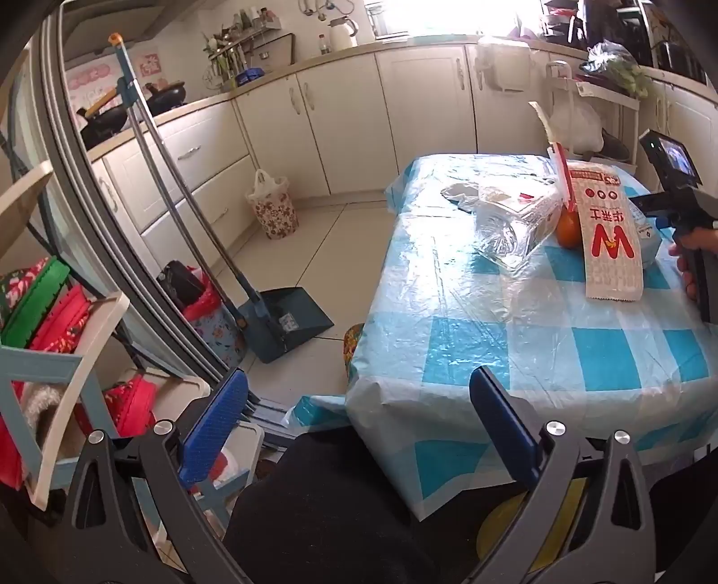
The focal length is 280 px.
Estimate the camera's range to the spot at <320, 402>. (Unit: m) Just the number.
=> 0.27
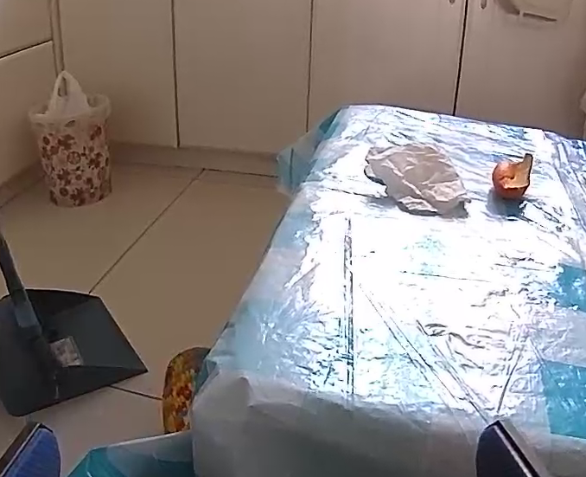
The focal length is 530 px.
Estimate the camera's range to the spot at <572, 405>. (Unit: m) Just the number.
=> 0.22
